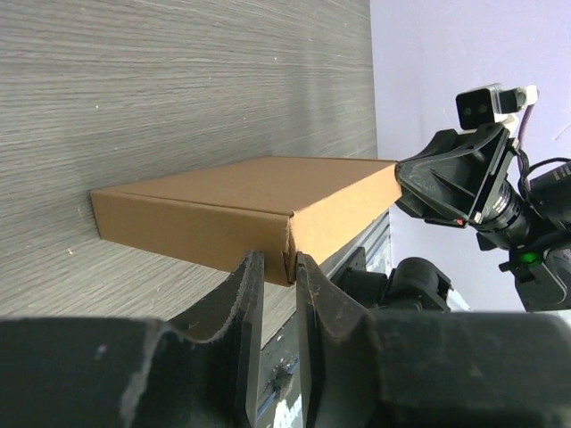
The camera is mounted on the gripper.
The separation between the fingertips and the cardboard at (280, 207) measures 2.2 centimetres.
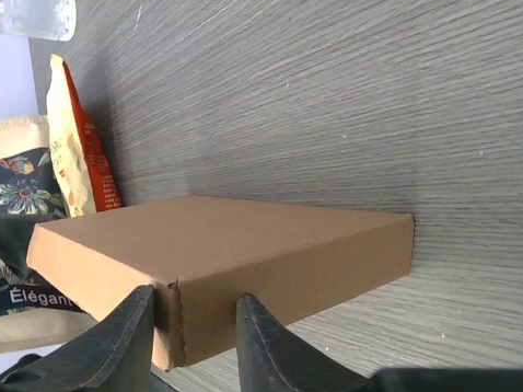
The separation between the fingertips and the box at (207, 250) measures 2.8 centimetres.
